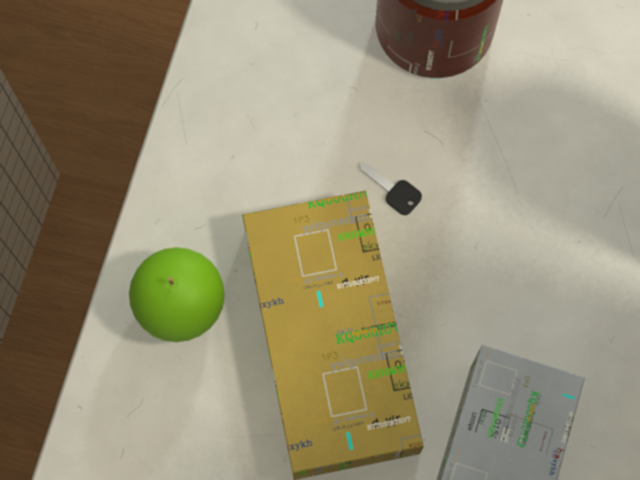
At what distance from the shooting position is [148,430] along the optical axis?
87.8cm

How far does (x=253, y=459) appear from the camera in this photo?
87.2 cm

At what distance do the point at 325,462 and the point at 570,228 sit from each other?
0.243 meters

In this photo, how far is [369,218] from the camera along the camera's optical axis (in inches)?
34.76

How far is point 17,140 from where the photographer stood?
165.8cm

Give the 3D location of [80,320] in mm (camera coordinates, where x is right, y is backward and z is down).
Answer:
(-331, -1813, 111)

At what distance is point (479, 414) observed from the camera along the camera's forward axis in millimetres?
807

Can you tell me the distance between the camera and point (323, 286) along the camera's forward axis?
869 millimetres

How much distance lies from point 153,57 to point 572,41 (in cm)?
106.8

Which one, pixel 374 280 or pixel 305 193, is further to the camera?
pixel 305 193

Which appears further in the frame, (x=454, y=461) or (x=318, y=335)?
(x=318, y=335)

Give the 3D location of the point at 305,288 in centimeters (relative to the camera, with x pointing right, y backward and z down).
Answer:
(-1.0, -86.9, 3.2)

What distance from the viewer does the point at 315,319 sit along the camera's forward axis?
862mm

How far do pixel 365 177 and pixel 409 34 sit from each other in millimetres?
107

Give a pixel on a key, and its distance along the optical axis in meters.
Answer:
[395, 191], 0.923 meters

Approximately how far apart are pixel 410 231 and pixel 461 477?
195mm

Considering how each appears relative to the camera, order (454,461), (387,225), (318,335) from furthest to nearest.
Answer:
(387,225) > (318,335) > (454,461)

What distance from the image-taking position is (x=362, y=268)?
0.872 m
